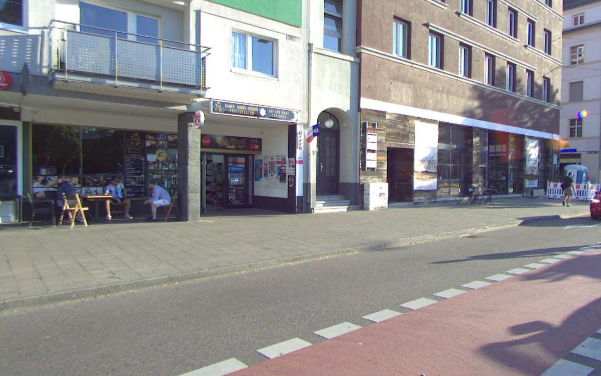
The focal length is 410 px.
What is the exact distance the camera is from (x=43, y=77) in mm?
9839

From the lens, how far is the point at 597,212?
15.5 m

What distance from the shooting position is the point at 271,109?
526 inches

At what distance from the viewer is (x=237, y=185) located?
16572 mm

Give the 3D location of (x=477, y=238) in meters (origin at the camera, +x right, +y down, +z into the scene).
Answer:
(4.54, 1.25, 10.36)

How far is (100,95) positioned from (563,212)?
1697 centimetres

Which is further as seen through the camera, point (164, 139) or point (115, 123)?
point (164, 139)

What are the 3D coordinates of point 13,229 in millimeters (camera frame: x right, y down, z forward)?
(-6708, 942, 9943)

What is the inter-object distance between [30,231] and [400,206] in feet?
41.0

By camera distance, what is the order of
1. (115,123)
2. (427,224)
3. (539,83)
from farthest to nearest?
(539,83)
(115,123)
(427,224)

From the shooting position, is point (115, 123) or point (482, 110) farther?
point (482, 110)

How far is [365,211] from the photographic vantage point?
597 inches

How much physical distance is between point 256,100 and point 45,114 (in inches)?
238

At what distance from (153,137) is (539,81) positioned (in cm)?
2426

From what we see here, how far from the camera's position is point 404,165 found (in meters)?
18.8

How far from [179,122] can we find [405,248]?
7.62 meters

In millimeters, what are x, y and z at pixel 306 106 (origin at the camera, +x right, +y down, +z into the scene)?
(222, -2782, 14499)

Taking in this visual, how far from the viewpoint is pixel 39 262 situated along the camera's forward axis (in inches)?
273

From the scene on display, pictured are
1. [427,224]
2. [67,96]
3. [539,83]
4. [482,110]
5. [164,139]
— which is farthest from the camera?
[539,83]

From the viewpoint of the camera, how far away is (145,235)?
9509mm

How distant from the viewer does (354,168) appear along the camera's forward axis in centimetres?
1632

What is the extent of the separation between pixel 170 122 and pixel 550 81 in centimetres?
2594

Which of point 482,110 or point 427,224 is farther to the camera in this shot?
point 482,110
